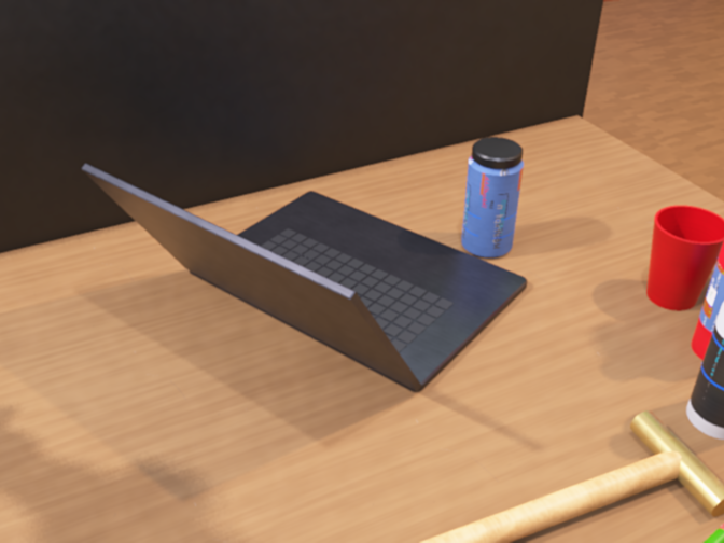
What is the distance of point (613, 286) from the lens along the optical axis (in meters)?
0.984

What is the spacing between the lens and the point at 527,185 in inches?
46.66

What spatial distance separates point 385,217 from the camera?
1113 millimetres

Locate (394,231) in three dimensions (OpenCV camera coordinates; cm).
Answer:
(4.4, -5.4, 106.2)

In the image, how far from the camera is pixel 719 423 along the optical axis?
0.772 meters

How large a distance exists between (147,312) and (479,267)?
411 mm

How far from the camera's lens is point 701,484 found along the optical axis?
70.8 centimetres

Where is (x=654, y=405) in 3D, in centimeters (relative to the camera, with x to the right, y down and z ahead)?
(30.0, 13.8, 81.8)

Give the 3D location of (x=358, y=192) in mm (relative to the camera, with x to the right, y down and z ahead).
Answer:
(-6, -117, 1169)

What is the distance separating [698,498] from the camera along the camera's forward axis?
709 mm

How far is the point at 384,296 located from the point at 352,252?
10.2 cm

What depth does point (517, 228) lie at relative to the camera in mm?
1089

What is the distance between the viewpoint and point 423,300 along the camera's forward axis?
940mm

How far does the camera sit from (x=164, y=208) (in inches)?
29.66

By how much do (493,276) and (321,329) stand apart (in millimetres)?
261
